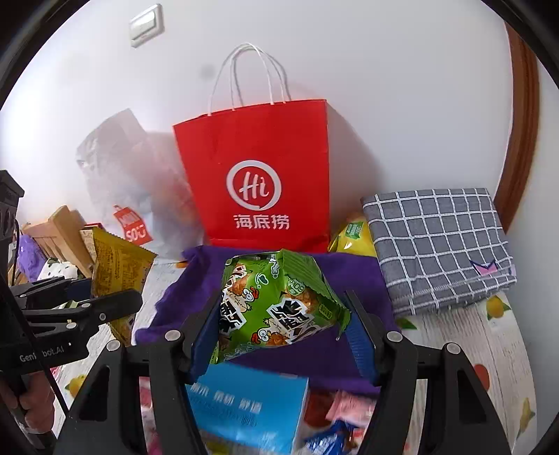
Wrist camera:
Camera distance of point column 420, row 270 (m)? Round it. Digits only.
0.29
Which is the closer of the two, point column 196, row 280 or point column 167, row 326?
point column 167, row 326
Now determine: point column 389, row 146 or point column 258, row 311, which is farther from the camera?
point column 389, row 146
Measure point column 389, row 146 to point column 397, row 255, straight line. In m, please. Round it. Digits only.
0.20
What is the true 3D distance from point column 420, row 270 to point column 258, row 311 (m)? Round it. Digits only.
0.31
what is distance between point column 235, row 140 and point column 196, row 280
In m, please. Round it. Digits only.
0.25
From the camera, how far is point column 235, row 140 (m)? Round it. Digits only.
0.27
